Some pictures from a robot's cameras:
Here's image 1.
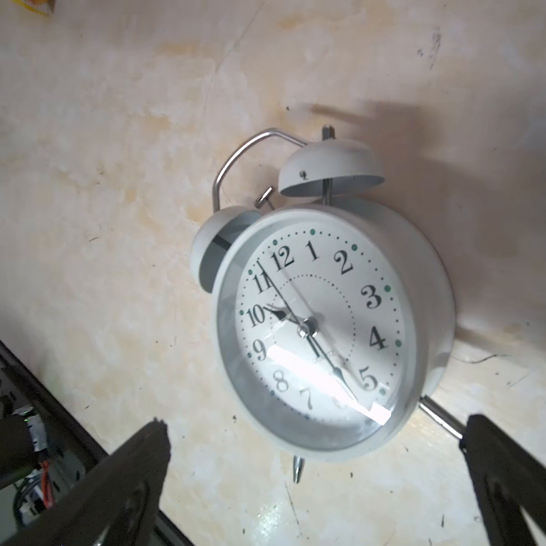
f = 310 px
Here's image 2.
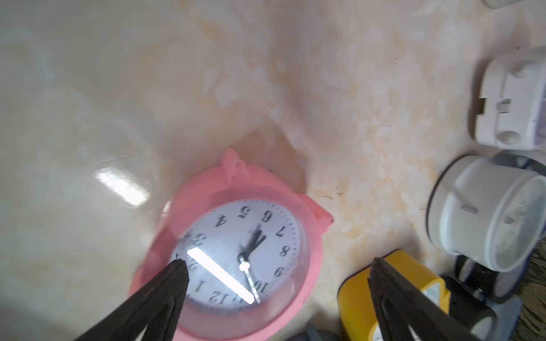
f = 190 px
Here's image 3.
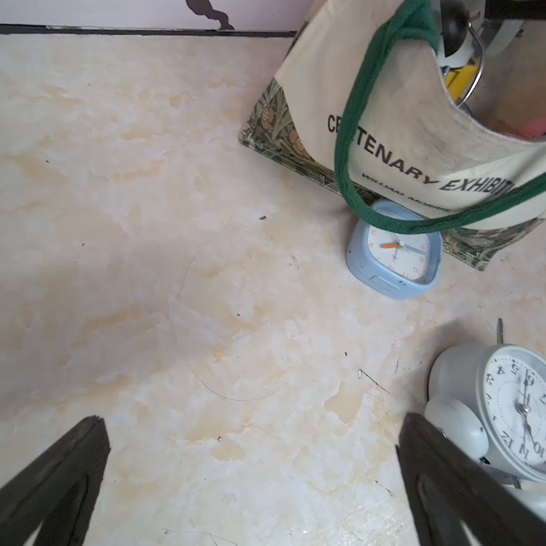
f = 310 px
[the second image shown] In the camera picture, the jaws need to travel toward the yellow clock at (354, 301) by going down.
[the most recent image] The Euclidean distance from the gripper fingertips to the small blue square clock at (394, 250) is 0.29m.
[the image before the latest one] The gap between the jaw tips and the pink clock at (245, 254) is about 0.03m.
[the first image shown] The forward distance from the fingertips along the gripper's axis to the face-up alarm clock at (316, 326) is 0.05m.
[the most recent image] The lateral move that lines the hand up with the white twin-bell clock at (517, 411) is 0.24m right.
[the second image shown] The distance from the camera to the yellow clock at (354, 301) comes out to 0.18m.
